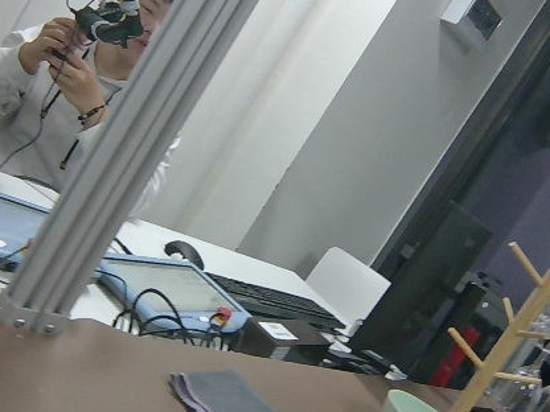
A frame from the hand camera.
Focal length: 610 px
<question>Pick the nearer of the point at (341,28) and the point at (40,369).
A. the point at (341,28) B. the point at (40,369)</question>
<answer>B.</answer>
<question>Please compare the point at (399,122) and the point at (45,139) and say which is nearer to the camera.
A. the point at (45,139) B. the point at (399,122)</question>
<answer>A.</answer>
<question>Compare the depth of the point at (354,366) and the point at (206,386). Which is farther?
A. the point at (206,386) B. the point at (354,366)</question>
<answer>B.</answer>
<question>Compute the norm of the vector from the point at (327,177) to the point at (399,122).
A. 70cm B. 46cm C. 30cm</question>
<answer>B.</answer>
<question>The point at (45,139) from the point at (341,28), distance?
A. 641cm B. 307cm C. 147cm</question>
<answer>C.</answer>
